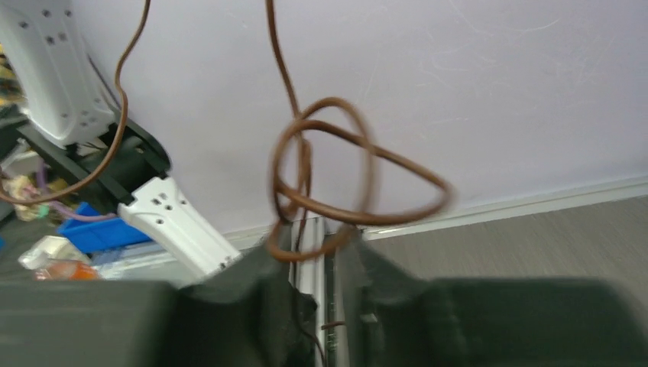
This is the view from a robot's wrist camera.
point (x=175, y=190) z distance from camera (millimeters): 384
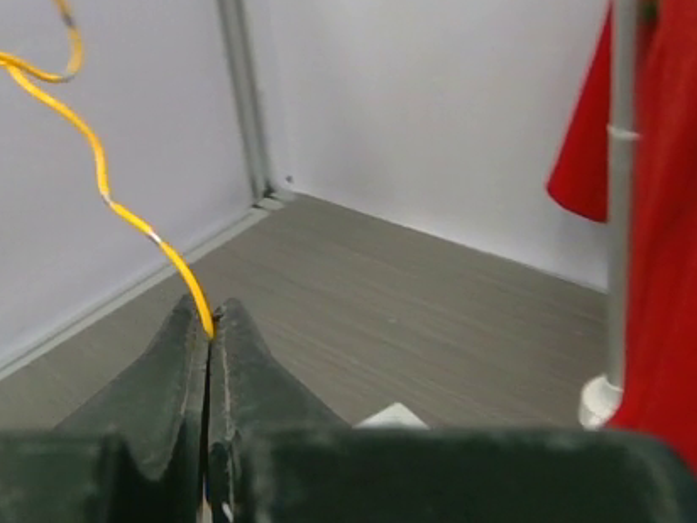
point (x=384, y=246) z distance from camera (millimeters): 891
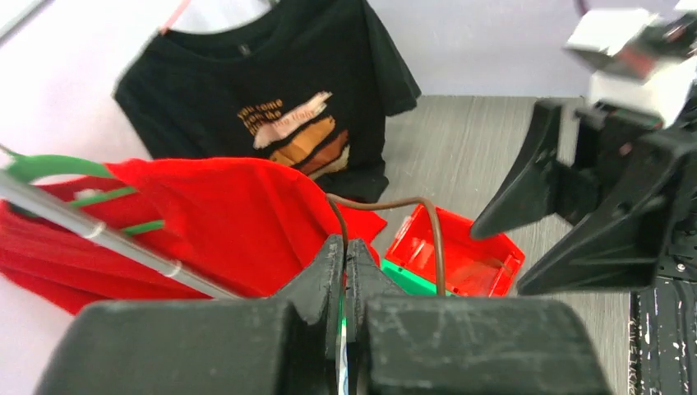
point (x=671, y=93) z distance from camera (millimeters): 202
